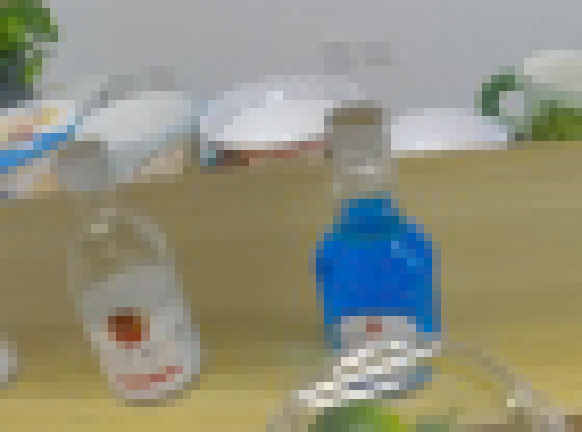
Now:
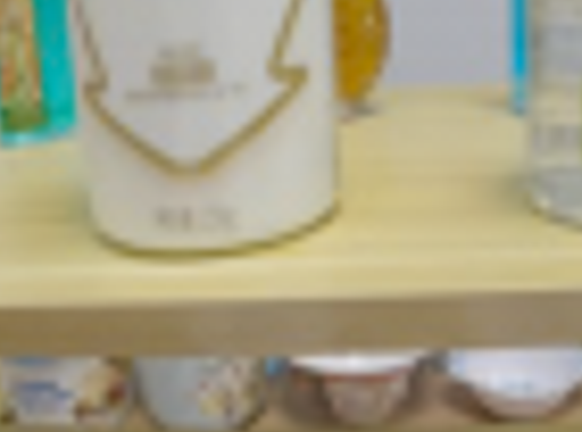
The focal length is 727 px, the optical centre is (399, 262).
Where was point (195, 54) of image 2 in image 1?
out of view
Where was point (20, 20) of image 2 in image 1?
out of view
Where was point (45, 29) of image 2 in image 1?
out of view
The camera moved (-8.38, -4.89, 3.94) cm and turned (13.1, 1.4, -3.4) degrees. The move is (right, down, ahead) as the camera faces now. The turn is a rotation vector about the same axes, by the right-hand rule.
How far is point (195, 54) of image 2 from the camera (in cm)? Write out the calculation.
In image 1: out of view, so can't triangulate
Estimated depth ≈ 11.4 cm
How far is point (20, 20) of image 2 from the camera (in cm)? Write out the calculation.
In image 1: out of view, so can't triangulate
Estimated depth ≈ 21.2 cm
